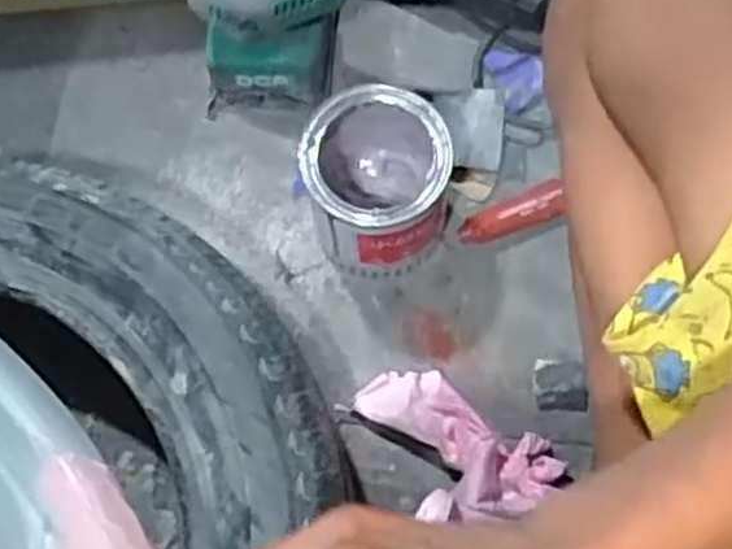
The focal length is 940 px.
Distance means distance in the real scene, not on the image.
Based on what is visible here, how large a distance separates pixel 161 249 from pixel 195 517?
0.170 meters

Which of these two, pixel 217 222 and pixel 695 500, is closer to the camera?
pixel 695 500

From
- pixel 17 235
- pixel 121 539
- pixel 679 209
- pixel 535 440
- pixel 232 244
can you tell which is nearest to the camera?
pixel 121 539

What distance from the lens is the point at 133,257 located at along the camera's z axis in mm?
603

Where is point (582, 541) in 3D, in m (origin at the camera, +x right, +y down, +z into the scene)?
(0.080, 0.098, 0.353)

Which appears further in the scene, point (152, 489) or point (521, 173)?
point (521, 173)

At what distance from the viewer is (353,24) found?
82.0 centimetres

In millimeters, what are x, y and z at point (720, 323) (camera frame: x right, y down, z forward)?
(173, 24, 464)

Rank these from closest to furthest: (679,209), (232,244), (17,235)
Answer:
(679,209)
(17,235)
(232,244)

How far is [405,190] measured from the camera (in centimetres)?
75.3

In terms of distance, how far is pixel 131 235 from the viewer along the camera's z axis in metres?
0.609

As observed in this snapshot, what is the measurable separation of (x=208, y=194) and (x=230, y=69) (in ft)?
0.344

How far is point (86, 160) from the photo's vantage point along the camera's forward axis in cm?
78.6

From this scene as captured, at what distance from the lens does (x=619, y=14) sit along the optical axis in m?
0.522

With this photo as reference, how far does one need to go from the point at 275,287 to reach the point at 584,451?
10.51 inches

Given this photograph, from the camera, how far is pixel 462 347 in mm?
735

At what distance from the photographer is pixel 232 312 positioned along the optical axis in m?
0.596

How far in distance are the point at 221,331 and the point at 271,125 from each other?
0.267 metres

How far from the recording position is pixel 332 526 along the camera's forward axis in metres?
0.369

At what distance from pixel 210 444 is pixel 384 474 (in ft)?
0.584

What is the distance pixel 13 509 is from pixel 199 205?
32.6cm

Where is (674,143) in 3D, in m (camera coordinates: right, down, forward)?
(0.168, -0.072, 0.513)

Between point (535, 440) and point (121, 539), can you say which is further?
point (535, 440)
